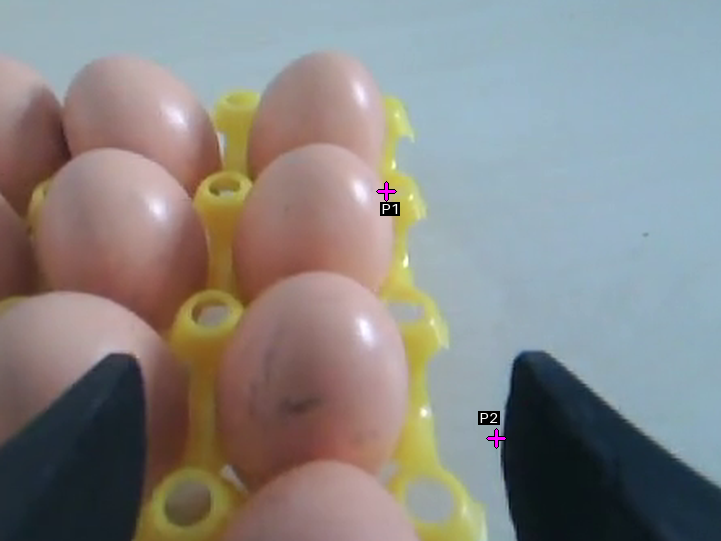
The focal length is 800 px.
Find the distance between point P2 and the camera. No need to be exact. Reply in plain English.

Point P2 sits about 236 millimetres away.

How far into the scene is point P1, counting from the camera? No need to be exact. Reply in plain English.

216 millimetres.

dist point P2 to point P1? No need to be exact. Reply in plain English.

78 millimetres or so.

